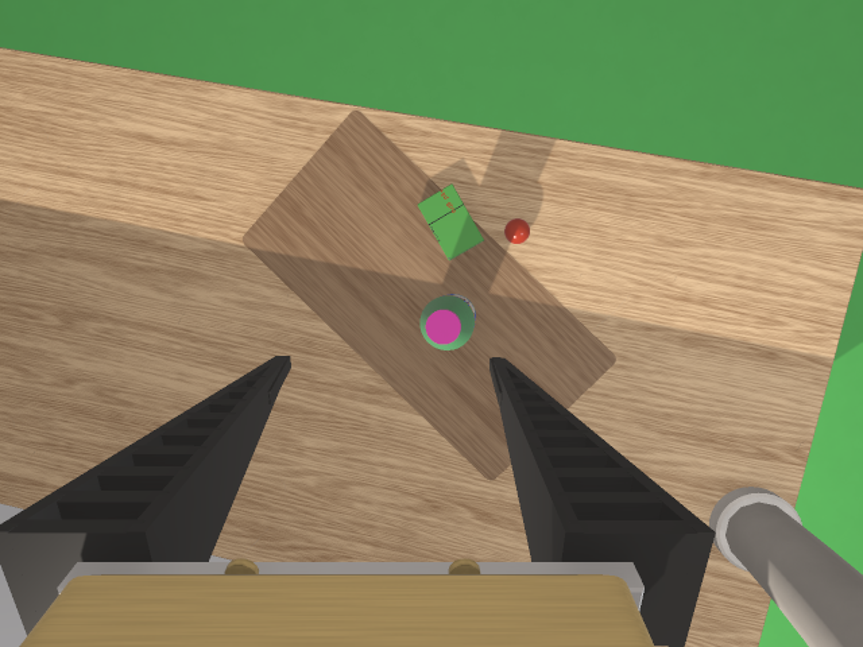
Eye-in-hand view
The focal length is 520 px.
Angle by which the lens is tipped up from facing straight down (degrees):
7 degrees
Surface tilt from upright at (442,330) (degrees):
90 degrees
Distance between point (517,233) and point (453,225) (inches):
3 inches
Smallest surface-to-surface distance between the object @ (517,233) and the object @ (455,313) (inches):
3 inches
